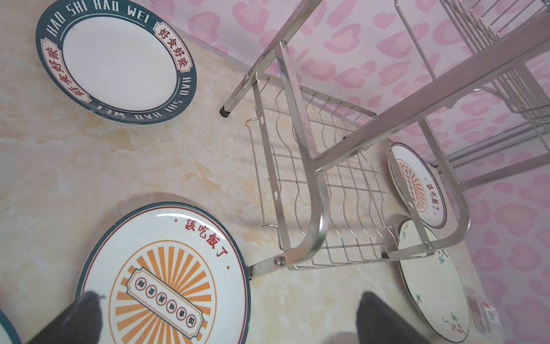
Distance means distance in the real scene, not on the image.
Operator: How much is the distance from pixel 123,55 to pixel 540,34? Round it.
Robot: 15 inches
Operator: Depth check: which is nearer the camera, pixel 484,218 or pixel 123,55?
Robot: pixel 123,55
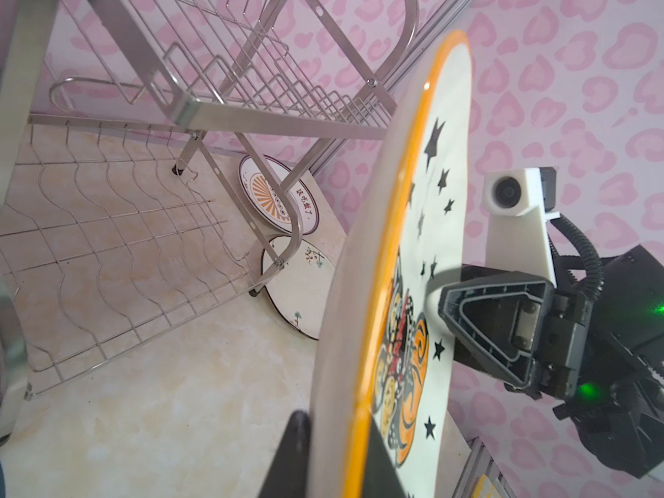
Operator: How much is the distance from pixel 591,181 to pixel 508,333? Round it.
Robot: 22 inches
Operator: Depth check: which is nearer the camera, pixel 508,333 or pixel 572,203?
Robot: pixel 508,333
